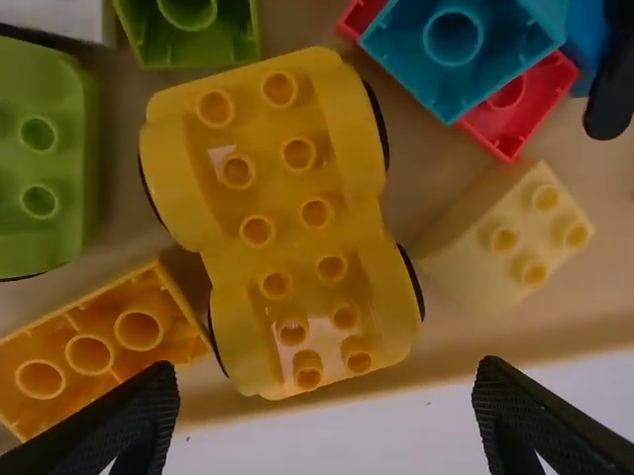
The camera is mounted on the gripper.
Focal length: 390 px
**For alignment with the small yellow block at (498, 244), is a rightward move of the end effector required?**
Yep

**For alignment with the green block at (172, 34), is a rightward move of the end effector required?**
Nope

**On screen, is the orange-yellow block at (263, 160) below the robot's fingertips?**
Nope

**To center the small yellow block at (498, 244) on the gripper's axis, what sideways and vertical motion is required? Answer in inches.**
Right: 2.1 inches and up: 0.8 inches

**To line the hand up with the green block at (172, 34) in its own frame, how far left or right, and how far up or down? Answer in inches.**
Left: 1.6 inches and up: 3.0 inches

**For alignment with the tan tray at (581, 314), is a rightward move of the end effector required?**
Yep

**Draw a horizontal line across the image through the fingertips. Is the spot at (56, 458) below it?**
Yep

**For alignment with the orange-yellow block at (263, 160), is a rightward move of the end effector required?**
Nope

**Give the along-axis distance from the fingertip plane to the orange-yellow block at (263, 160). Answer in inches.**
1.0 inches

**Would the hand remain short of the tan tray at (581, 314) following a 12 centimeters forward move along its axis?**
Nope

